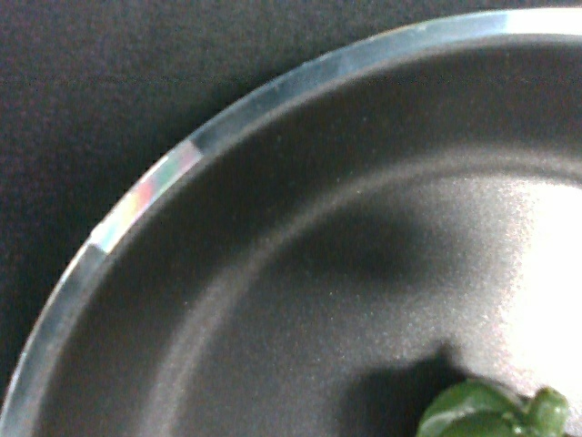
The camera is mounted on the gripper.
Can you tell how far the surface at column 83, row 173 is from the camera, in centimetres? 15.4 cm
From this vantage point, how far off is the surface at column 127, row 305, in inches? 5.1 in
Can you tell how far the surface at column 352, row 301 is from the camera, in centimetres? 15.2 cm
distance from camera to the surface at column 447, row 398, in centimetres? 13.6 cm
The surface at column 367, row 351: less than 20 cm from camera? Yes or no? yes
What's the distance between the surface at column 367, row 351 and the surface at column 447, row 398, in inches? 1.0 in
